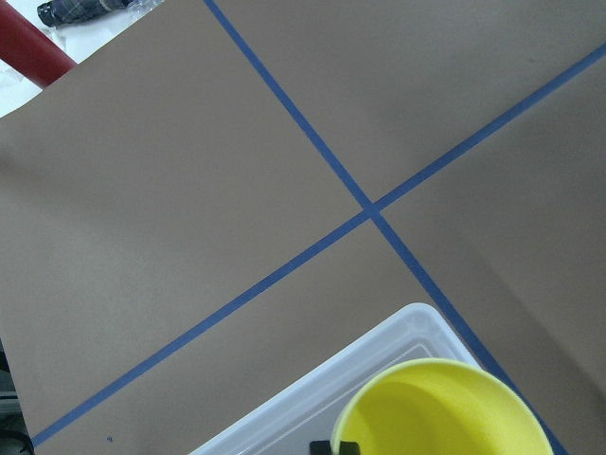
far object pixel <368, 304> vs pixel <335, 81> ... Pixel <335, 81>
less depth (pixel <568, 277> vs pixel <389, 138>) ... Pixel <568, 277>
deeper object, pixel <26, 217> vs pixel <476, 415> ... Pixel <26, 217>
pixel <394, 216> depth estimate ... 0.39 meters
estimated 3D distance, pixel <368, 304> to pixel <568, 277> ... 0.16 meters
